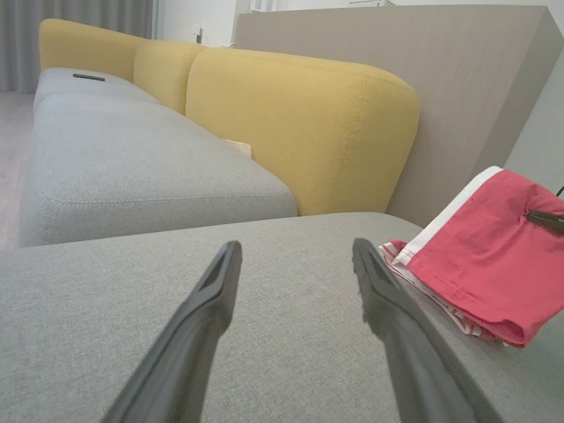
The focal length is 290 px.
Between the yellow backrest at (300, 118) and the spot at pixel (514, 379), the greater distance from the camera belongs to the yellow backrest at (300, 118).
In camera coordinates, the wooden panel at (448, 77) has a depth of 77.3 cm.
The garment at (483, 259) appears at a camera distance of 31.0 cm.
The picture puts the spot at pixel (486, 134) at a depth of 70.2 cm.
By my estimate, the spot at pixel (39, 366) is 18.1 cm from the camera.
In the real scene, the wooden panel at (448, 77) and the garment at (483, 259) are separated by 66.8 cm, point to point.
